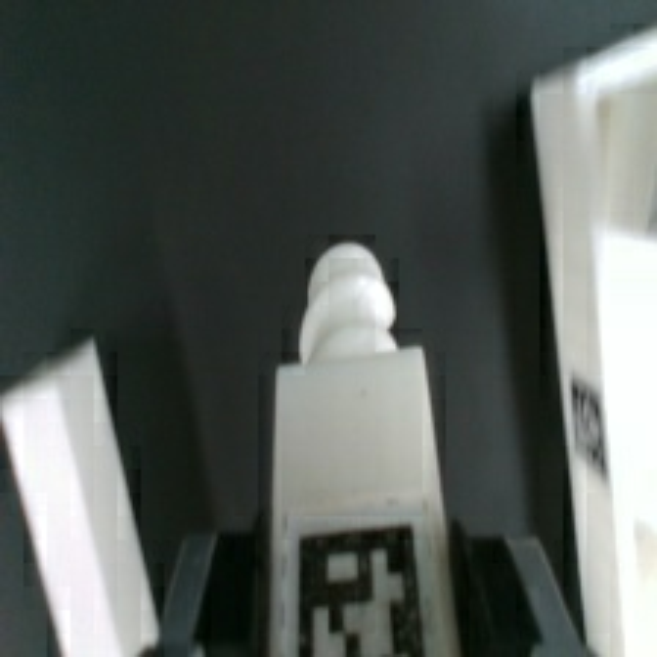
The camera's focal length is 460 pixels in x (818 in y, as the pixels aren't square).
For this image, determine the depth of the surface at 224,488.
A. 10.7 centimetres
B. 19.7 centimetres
B.
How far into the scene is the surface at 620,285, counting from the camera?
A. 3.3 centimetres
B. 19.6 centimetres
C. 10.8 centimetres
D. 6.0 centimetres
B.
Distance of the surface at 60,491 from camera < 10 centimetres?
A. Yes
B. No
B.
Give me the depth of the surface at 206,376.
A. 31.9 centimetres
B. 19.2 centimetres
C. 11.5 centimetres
B.
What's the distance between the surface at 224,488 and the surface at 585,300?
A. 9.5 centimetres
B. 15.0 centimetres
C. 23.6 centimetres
B.
